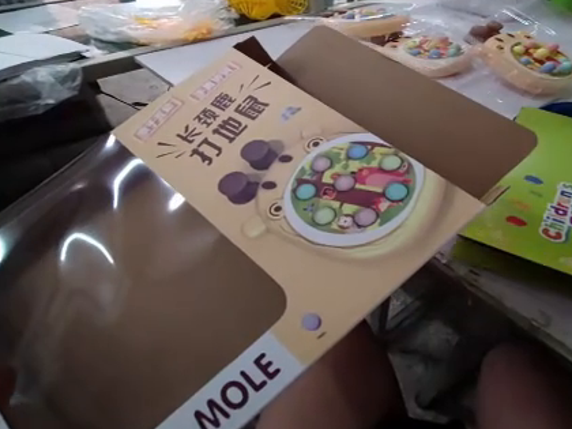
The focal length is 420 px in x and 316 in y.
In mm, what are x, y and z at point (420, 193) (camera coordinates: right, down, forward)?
(89, -17, 278)

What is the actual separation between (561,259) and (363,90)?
31.3 cm

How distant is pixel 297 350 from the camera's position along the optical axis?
301 mm

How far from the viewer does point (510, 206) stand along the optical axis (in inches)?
19.37

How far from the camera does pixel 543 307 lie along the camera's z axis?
41.8 cm

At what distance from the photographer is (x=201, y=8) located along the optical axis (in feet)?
2.92

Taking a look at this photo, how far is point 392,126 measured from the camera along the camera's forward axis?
350mm

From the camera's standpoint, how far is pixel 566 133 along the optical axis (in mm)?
567

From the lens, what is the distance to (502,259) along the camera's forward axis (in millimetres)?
450

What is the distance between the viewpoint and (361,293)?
0.29 m

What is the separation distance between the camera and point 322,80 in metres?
0.38

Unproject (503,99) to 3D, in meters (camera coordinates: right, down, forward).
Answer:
(0.359, -0.241, 0.623)

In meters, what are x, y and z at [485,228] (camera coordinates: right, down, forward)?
(0.219, 0.022, 0.464)
